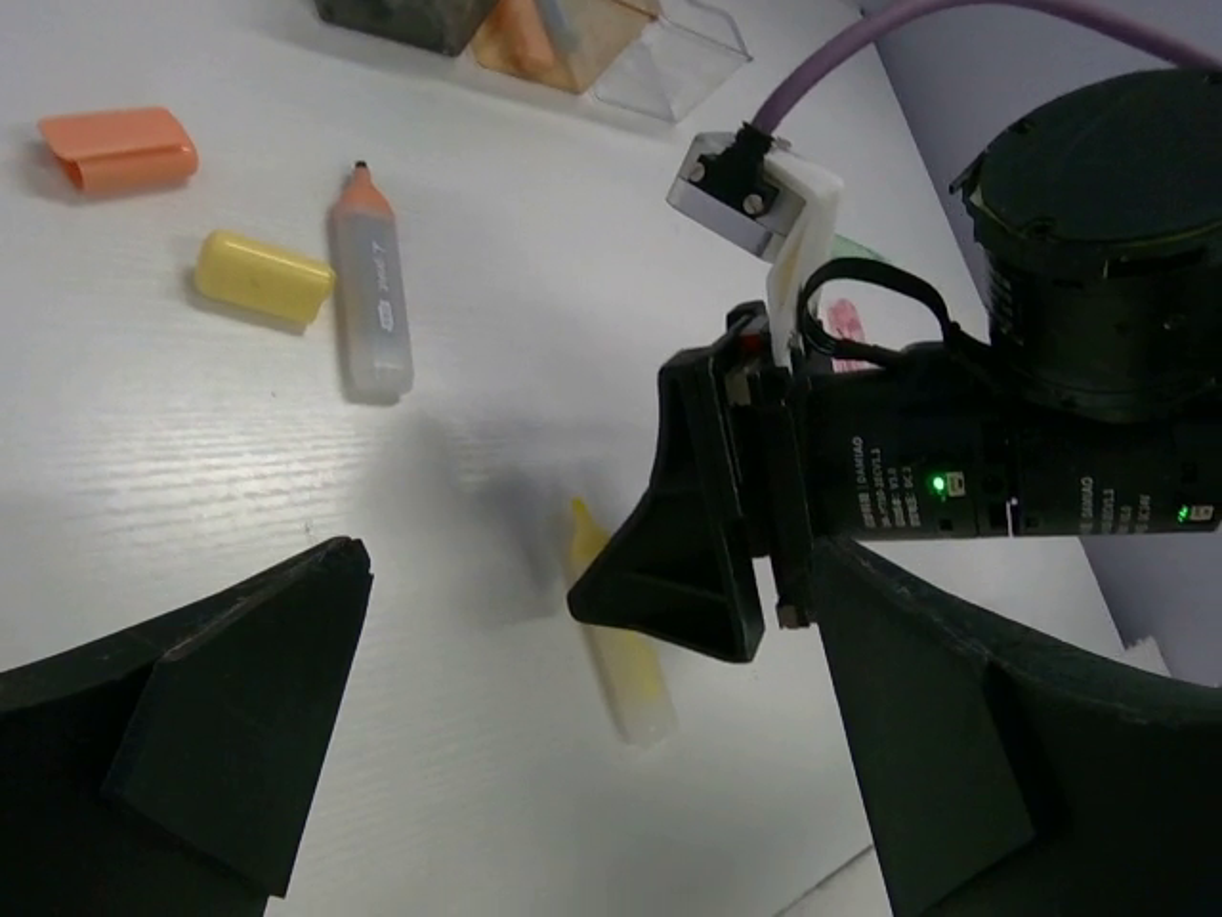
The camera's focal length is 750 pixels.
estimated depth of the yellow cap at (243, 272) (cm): 24.7
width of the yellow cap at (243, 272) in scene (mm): 23
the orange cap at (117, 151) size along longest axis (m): 0.040
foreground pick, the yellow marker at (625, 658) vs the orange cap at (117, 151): orange cap
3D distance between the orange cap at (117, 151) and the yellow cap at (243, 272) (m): 0.051
